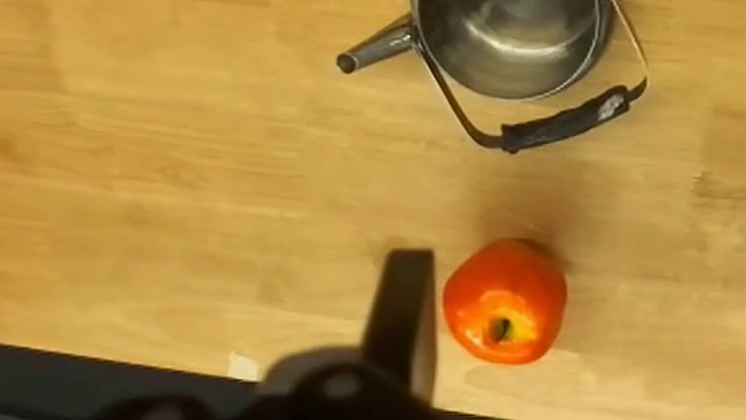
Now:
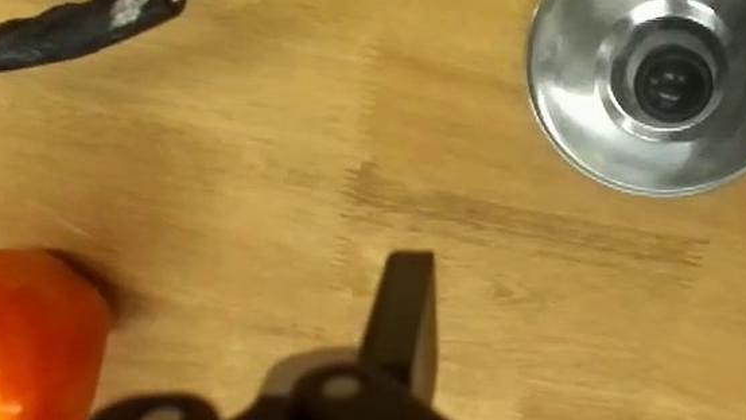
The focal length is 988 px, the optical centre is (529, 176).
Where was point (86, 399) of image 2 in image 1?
[558, 321]
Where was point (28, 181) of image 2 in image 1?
[504, 200]
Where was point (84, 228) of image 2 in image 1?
[534, 224]
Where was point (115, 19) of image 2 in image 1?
[600, 116]
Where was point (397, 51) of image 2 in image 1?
[723, 108]
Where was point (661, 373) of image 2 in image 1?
out of view
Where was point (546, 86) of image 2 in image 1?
out of view
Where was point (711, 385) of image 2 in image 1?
out of view
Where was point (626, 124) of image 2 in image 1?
out of view
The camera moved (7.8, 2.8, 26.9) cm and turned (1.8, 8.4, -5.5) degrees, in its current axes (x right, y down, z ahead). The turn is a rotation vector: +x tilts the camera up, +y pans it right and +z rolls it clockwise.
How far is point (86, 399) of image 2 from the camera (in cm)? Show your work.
Match in image 1: (558, 321)
Lens distortion: small
Corrected for the turn = (558, 321) rotated by (-1.8, -8.4, 5.5) degrees = (397, 349)
Disparity in x = 397 - 86 = 311 px
Pixels from centre = 397 - 529 = -132 px
Depth = (focal length · move right - pixels from centre · move ahead) / disparity = (988 · 7.8 - (-132) · 26.9) / 311 = (7706.4 - (-3550.8)) / 311 = 11257.2 / 311 = 36.2 cm
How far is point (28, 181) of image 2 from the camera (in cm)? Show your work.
Match in image 1: (504, 200)
Lens distortion: small
Corrected for the turn = (504, 200) rotated by (-1.8, -8.4, 5.5) degrees = (354, 222)
Disparity in x = 354 - 28 = 326 px
Pixels from centre = 354 - 529 = -175 px
Depth = (focal length · move right - pixels from centre · move ahead) / disparity = (988 · 7.8 - (-175) · 26.9) / 326 = (7706.4 - (-4707.5)) / 326 = 12413.9 / 326 = 38.1 cm
